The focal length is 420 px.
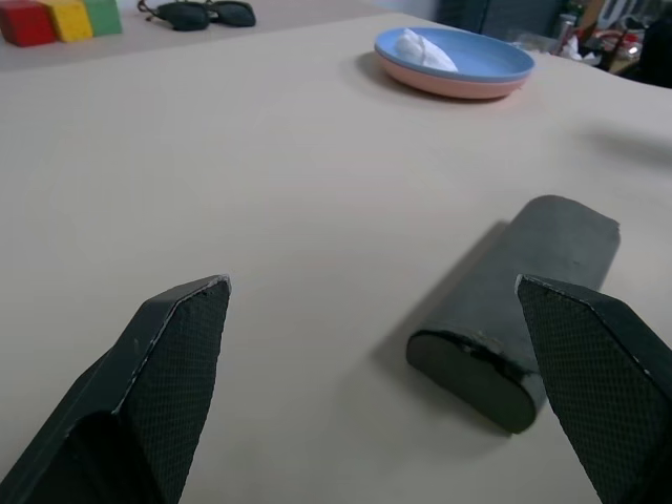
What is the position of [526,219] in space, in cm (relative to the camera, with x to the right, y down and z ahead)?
(11.0, -1.9, 23.8)

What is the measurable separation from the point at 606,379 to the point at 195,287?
0.08 meters

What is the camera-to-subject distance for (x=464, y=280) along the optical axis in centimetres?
19.9

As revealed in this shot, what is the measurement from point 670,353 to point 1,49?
0.65 meters

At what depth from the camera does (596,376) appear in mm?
71

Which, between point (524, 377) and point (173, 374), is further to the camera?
point (524, 377)

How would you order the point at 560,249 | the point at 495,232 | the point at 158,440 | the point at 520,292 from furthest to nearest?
the point at 495,232 > the point at 560,249 > the point at 520,292 > the point at 158,440

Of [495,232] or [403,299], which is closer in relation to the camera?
[403,299]

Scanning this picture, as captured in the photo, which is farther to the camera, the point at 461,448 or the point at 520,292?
the point at 461,448

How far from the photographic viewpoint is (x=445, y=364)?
0.17 meters

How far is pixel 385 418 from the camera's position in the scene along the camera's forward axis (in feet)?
0.56

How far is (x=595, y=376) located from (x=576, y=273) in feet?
0.49

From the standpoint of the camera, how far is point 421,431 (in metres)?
0.17

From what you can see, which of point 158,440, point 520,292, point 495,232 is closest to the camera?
point 158,440

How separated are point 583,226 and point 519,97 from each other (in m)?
0.31

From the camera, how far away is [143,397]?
0.06 meters

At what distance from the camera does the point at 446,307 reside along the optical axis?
0.18m

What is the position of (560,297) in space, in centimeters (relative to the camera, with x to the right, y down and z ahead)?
(4.6, 0.9, 8.4)

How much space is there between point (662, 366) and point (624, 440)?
0.01 meters

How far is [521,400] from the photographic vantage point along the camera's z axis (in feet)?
0.49

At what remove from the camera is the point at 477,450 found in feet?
0.53

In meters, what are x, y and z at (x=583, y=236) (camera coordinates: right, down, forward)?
(0.137, -0.009, 0.227)

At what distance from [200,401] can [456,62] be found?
573mm
